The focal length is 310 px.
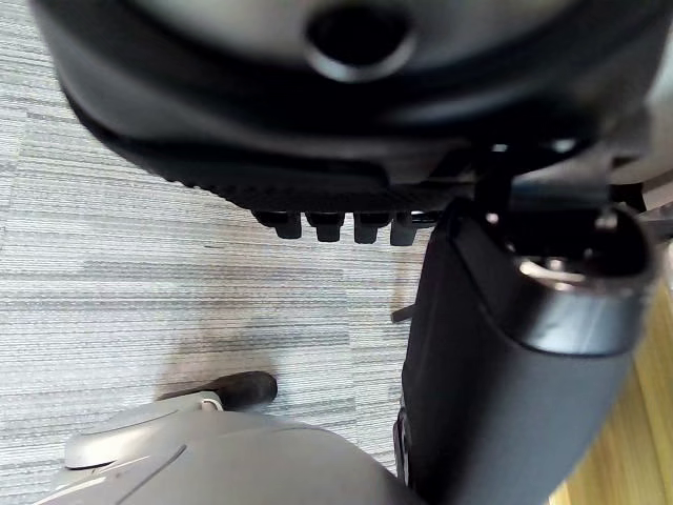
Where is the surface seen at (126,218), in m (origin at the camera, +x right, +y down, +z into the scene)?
(-0.368, -0.085, 0.517)

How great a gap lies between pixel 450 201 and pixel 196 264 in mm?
554

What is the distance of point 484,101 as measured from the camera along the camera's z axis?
0.145 feet

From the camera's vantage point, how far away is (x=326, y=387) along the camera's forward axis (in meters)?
0.568

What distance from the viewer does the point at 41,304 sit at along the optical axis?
17.90 inches

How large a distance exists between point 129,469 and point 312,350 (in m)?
0.471

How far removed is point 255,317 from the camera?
55.3 centimetres

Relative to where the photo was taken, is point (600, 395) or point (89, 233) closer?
point (600, 395)

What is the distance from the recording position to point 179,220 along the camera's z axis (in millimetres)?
544

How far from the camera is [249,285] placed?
56.1cm

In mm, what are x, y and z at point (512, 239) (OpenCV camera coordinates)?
(25, -5, 49)

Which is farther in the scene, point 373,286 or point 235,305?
point 373,286

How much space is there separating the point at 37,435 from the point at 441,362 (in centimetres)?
61.3

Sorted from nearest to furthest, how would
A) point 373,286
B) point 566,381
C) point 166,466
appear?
point 566,381 < point 166,466 < point 373,286

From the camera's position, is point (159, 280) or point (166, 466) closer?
point (166, 466)

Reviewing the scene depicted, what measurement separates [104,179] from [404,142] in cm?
63.6

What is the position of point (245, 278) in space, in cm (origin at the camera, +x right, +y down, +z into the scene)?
(-18.8, 1.5, 56.2)

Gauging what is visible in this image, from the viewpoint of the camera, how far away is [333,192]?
0.233ft

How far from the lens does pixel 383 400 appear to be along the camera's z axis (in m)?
0.598

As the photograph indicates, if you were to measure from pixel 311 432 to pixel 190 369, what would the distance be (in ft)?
1.587

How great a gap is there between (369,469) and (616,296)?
66mm

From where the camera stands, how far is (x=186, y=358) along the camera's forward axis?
50.4 cm

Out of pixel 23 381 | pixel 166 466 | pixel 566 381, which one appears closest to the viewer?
pixel 566 381
